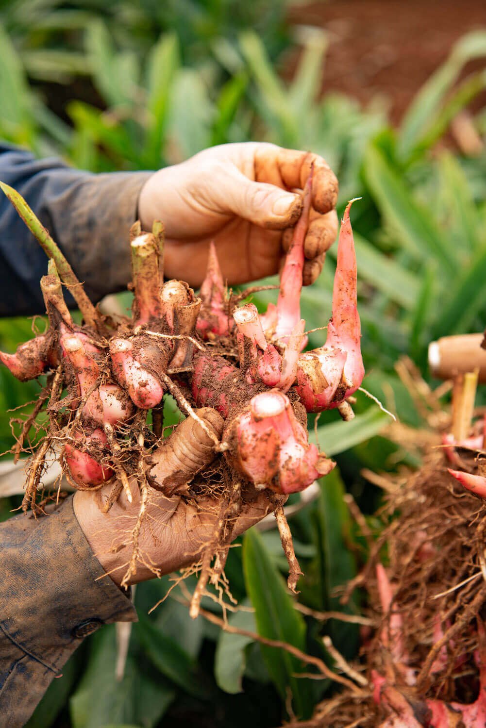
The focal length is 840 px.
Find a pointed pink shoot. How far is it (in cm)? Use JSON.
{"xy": [346, 309], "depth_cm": 54.0}
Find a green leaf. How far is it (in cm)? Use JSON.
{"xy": [276, 621], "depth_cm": 66.6}
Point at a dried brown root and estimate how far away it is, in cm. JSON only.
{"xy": [288, 648], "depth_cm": 61.7}
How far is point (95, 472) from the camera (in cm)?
52.4
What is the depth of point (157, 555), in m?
0.526
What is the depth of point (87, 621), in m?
0.542
